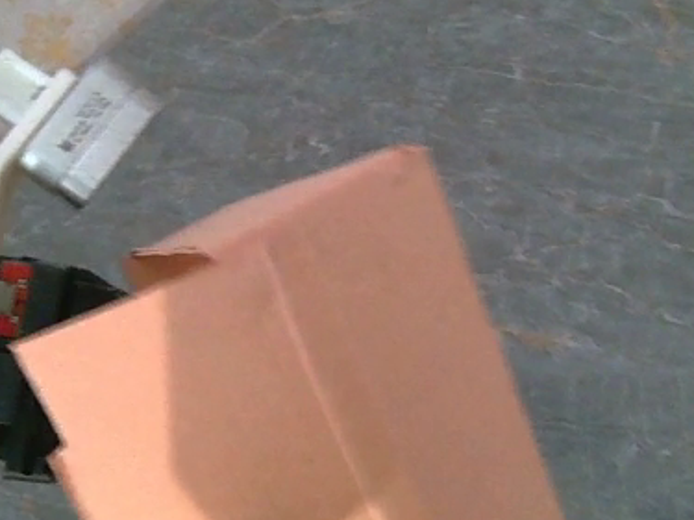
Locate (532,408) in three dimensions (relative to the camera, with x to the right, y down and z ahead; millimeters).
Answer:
(91, 73, 356)

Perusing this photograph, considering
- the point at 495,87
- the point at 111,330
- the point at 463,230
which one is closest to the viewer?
the point at 111,330

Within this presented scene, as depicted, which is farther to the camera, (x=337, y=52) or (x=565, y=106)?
(x=337, y=52)

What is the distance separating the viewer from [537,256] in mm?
404

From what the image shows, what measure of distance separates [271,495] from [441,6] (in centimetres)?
50.9

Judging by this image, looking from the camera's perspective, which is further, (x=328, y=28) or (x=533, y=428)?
(x=328, y=28)

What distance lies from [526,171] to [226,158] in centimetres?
22.2

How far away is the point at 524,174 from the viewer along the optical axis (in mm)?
439

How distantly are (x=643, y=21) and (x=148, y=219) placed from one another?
36.1 centimetres

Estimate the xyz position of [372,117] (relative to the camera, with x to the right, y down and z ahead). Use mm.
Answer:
(18, -98, 510)

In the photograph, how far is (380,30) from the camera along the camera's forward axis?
56.1 cm

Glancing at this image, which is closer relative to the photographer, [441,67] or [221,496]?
[221,496]

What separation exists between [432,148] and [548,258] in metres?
0.116

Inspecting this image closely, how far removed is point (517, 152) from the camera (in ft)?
1.475

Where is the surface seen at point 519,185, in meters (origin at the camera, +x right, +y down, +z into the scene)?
(0.101, -0.043, 0.434)

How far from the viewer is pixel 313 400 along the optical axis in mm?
99

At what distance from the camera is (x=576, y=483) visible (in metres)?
0.328

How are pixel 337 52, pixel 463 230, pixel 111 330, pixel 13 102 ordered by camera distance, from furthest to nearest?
1. pixel 337 52
2. pixel 463 230
3. pixel 13 102
4. pixel 111 330

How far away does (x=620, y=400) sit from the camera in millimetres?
344

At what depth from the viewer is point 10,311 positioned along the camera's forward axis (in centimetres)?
18.9

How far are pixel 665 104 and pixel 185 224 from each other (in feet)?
1.041

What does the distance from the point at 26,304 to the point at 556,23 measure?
0.419m

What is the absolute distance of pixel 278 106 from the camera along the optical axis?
0.553m
